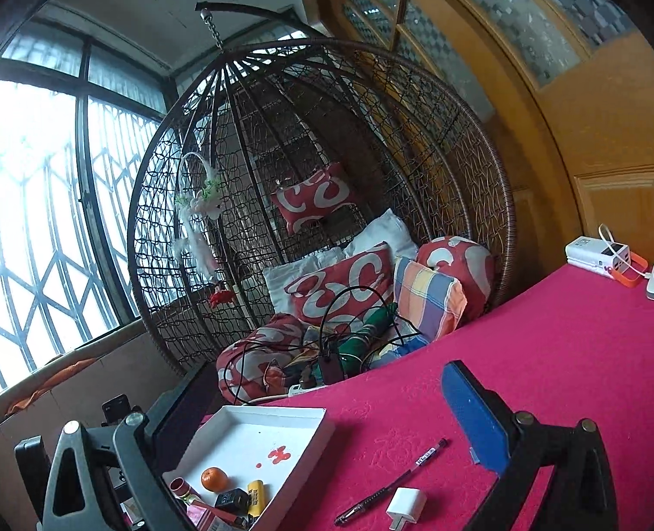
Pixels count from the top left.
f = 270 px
Is the surface at (x=345, y=123) at less than 2000 mm from the camera?
Answer:
Yes.
Is the surface at (x=184, y=312) at less than 400 mm from the camera?
Answer:
No.
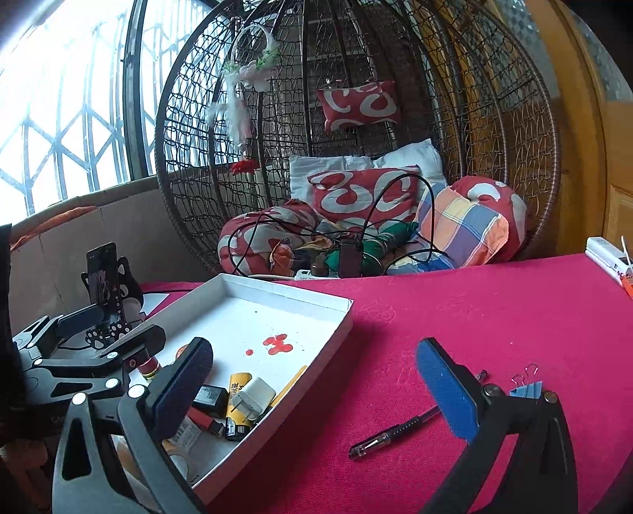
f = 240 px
Is the surface at (x=307, y=90) at less than 400 mm from the camera?
Answer:
No.
Is the surface at (x=296, y=473) at less than 68 mm from the camera?
Answer:
No.
